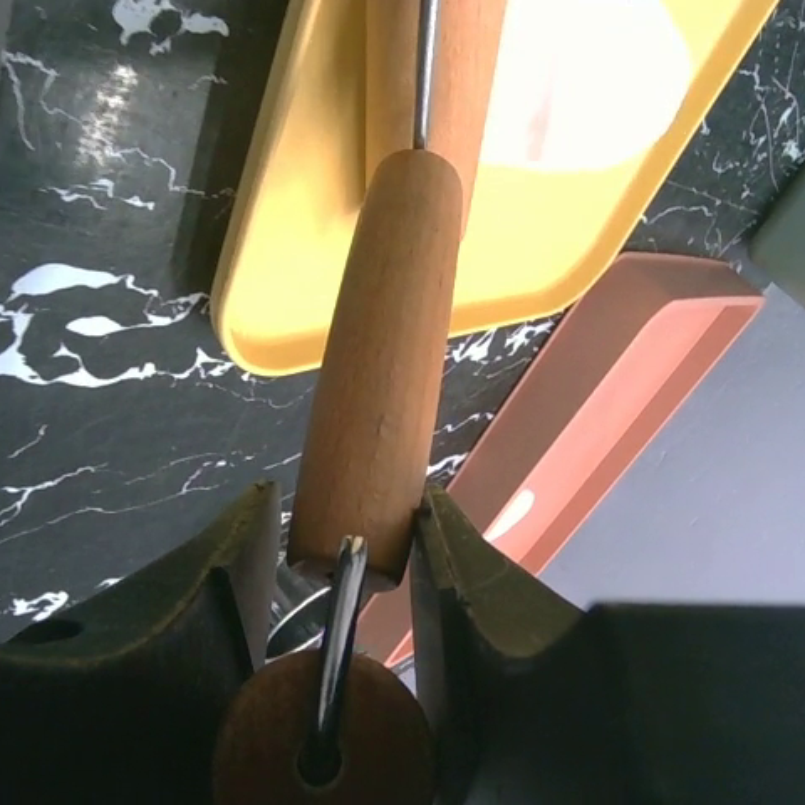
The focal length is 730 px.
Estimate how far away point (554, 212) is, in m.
0.302
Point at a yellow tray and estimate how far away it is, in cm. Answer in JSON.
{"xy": [552, 218], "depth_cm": 30.5}
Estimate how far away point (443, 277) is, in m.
0.155
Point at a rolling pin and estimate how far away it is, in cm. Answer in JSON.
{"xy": [384, 353], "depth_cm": 13.9}
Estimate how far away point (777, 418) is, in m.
0.699
